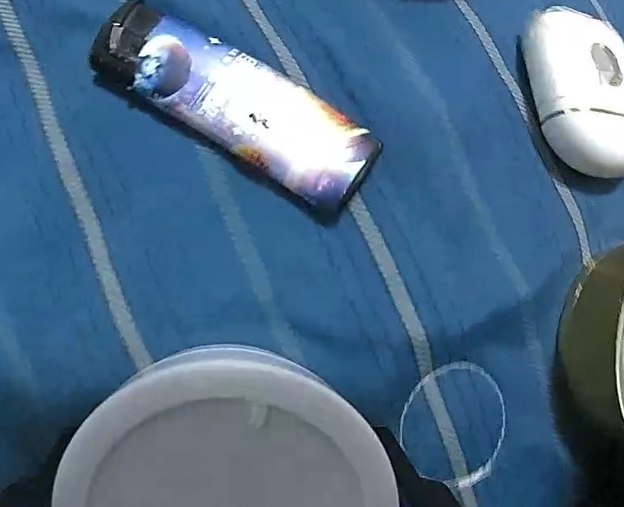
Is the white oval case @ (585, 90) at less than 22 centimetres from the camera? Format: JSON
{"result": true}

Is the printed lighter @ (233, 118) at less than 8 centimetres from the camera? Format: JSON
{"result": false}

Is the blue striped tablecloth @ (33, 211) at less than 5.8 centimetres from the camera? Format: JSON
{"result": false}

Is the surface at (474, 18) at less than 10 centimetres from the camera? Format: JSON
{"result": false}

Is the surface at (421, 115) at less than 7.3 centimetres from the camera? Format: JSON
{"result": false}

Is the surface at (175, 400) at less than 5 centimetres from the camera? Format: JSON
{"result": false}

